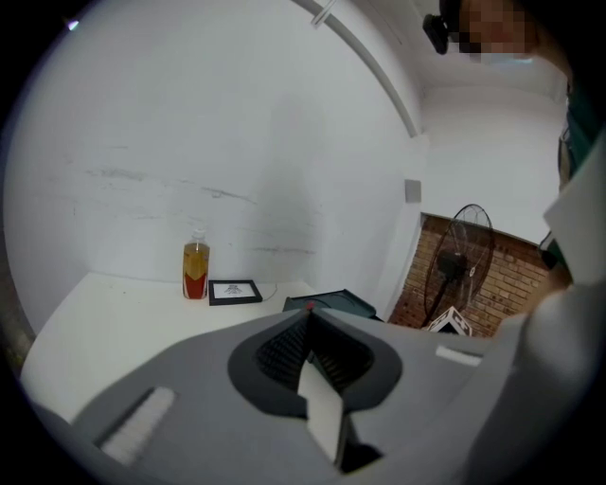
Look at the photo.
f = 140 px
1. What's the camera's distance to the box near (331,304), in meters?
0.387 meters
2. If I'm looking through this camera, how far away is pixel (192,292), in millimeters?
301 millimeters
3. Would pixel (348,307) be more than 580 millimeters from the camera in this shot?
no
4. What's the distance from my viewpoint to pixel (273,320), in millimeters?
87 millimeters
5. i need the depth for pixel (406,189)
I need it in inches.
42.5 inches
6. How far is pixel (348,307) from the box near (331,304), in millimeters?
59 millimeters
